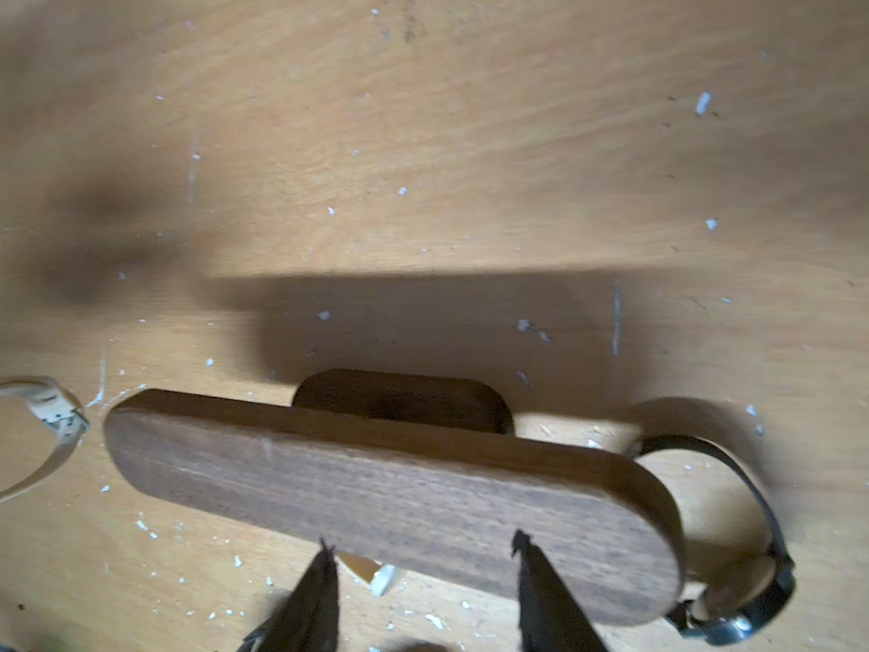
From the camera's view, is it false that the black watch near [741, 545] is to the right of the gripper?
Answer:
No.
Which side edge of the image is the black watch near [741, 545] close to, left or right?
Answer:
Right.
